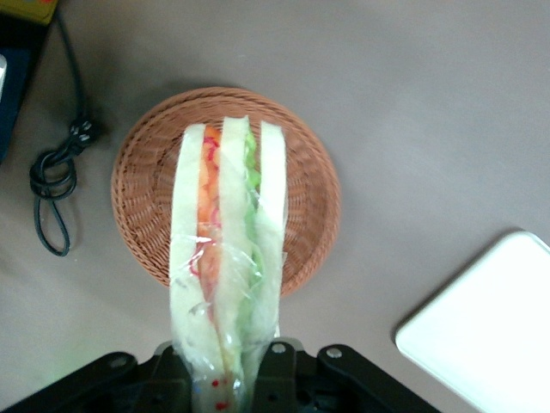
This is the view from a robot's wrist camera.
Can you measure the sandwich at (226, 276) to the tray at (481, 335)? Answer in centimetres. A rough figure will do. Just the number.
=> 56
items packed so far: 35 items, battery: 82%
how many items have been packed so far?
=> 35 items
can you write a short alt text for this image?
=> a plastic-wrapped sandwich held by a black gripper above a round wicker basket on a grey surface.
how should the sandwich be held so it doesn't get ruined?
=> grip it gently around the wrapper so the soft bread and filling don't get squashed.
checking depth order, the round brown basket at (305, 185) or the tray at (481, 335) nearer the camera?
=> round brown basket
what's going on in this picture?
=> a black gripper is holding a wrapped sandwich over a brown wicker basket, with a coiled black cable to the left and a white object with rounded corners to the right.
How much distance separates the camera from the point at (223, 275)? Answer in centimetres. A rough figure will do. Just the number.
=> 13
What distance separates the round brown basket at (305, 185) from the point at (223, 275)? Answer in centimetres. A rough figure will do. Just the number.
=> 33
